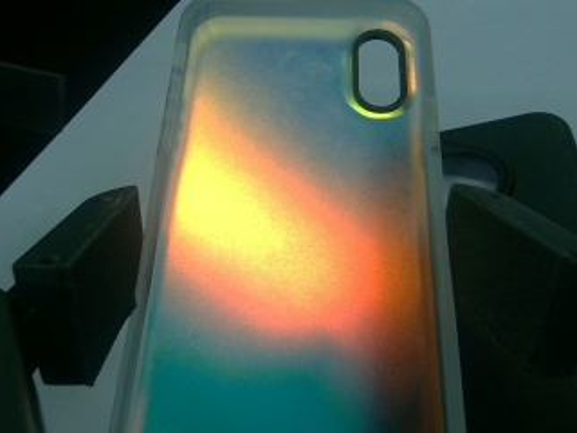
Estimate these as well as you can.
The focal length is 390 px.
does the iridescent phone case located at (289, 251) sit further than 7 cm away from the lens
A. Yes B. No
A
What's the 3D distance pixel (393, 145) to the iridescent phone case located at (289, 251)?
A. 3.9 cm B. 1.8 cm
A
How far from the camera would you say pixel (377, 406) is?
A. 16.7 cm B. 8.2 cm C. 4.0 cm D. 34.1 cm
B
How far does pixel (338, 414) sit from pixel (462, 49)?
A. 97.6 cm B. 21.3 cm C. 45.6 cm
B
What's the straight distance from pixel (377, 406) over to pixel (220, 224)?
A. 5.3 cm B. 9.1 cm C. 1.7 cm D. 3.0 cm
A
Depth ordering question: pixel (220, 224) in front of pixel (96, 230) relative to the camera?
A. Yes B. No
B
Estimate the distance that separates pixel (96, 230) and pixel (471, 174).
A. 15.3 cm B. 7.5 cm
A
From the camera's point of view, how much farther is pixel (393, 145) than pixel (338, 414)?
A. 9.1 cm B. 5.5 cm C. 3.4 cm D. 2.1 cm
D
